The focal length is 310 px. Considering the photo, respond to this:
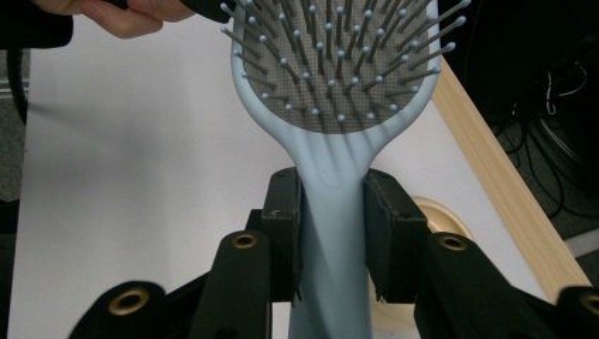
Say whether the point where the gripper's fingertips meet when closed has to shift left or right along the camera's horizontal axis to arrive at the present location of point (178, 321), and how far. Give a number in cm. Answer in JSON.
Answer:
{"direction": "left", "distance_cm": 3.2}

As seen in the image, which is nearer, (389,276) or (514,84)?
(389,276)

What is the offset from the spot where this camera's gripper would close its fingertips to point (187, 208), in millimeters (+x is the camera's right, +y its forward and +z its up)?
(-123, 200, -33)

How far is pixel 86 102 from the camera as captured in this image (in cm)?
34.5

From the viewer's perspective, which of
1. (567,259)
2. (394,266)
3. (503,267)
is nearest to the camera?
(394,266)

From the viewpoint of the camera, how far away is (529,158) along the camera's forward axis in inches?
55.33

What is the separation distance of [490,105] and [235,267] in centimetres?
152.4

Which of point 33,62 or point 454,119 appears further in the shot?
point 454,119

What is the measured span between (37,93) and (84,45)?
8.4 cm

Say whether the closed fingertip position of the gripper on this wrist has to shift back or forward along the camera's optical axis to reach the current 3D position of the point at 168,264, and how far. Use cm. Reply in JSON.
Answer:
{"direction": "forward", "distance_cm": 17.3}

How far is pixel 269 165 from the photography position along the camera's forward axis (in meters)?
0.353

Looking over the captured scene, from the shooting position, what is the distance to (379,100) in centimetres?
8.9

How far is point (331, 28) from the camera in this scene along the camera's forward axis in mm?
82

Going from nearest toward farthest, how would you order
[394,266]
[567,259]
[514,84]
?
[394,266] → [567,259] → [514,84]

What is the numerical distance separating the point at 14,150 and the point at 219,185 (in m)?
1.025

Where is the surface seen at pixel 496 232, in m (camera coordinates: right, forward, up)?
(0.238, 0.368, -0.076)

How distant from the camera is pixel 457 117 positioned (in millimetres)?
473

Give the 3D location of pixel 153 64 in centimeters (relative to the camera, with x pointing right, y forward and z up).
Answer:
(-18.5, 38.7, 13.3)

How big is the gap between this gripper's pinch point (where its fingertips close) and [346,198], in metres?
0.025

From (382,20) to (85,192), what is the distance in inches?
12.73

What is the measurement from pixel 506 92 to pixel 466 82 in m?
0.173

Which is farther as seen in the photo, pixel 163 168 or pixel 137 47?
pixel 137 47

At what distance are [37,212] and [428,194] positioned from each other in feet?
1.356

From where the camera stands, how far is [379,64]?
0.089m

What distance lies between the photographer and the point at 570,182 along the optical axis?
1.382m

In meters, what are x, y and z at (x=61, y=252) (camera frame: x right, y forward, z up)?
(-0.213, 0.273, -0.074)

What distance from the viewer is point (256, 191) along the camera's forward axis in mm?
335
